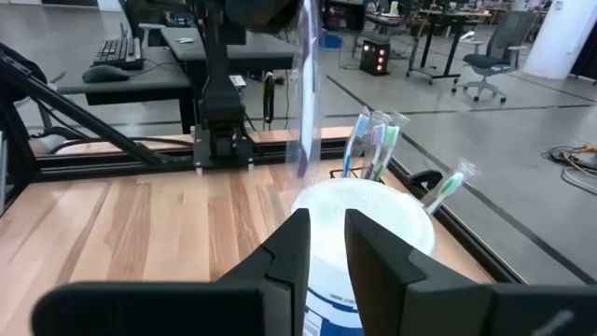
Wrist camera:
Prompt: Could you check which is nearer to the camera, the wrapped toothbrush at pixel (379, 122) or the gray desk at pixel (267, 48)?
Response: the wrapped toothbrush

